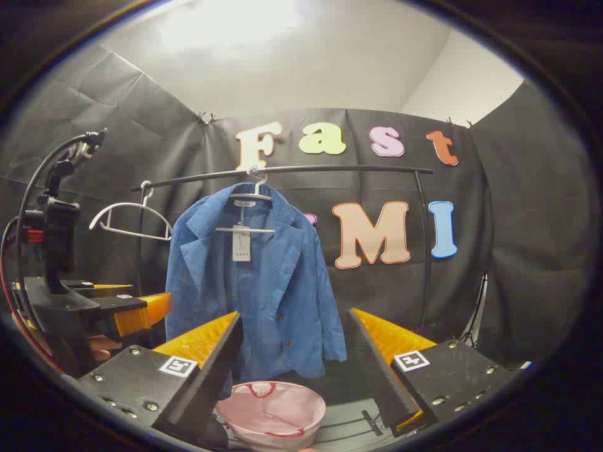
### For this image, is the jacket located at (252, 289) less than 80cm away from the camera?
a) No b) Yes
b

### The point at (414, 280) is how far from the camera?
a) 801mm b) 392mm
a

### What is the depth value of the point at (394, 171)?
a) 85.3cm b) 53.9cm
b

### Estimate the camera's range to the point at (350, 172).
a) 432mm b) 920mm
b

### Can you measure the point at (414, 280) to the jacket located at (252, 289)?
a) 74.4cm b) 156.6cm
a

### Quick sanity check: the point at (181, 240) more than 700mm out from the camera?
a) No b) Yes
a

